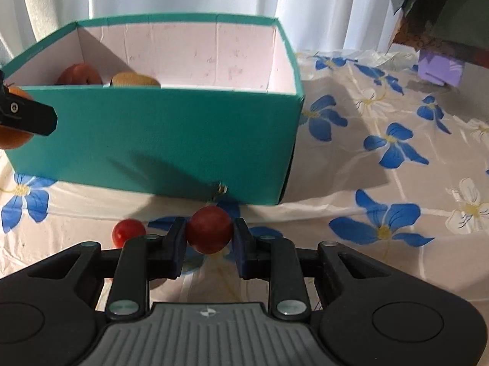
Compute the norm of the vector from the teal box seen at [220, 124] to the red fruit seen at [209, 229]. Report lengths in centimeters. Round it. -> 8 centimeters.
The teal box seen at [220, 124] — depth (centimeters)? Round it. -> 19 centimeters.
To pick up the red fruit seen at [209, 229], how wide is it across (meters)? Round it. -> 0.02 meters.
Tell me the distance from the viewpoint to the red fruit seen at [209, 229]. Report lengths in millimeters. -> 126 millimeters.
